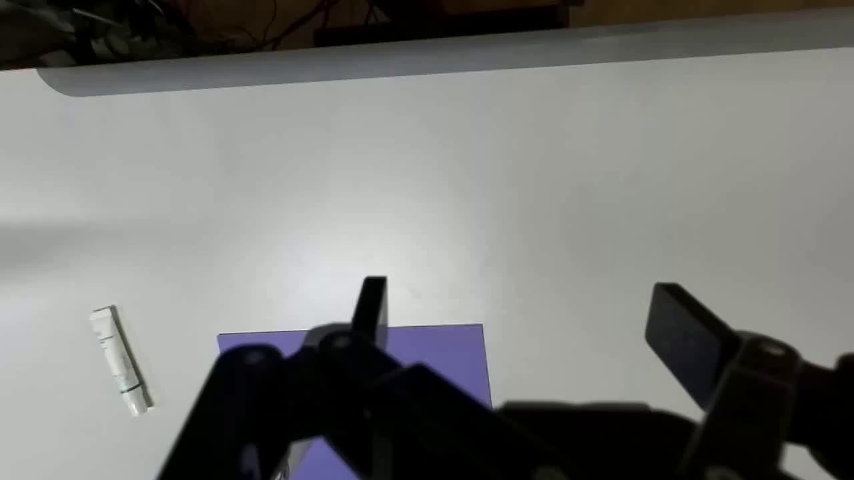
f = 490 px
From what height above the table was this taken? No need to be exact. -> approximately 51 cm
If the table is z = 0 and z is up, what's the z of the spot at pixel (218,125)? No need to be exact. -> approximately 0 cm
